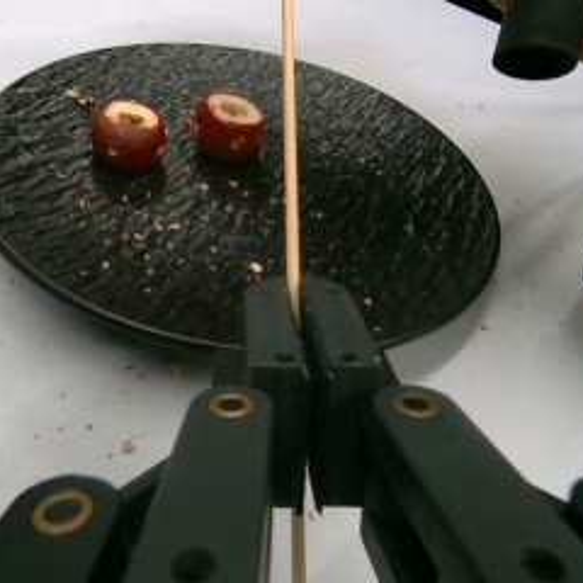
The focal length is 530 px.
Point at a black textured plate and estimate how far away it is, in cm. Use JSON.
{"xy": [142, 244], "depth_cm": 18.2}
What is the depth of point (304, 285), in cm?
10.3
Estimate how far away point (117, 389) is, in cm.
15.4
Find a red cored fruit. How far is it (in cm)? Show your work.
Pixel: (129, 129)
Edges: (91, 136), (166, 136)
Size in pixels = 166 - 91 = 75 px
Physical size ≈ 2.9 cm
Depth = focal length × physical size / size in pixels = 530 × 2.9 / 75 = 20.5 cm
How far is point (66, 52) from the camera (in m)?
0.303
